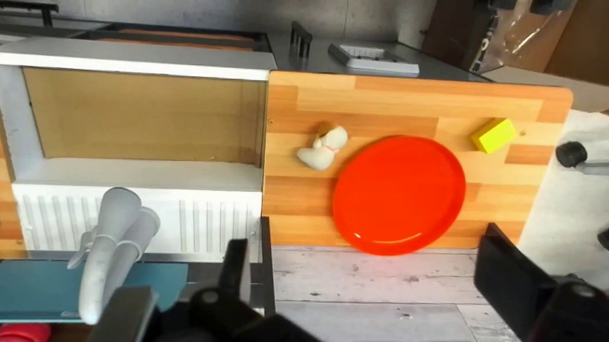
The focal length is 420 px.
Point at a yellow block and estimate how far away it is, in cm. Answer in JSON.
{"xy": [494, 135], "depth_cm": 55.0}
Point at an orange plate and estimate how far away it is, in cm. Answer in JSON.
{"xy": [399, 194], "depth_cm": 59.1}
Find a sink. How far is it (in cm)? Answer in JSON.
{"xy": [150, 171], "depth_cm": 62.1}
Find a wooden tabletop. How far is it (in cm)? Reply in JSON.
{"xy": [534, 108], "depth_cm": 55.5}
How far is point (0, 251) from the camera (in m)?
0.60
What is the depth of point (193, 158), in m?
0.65
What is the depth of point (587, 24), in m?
0.84
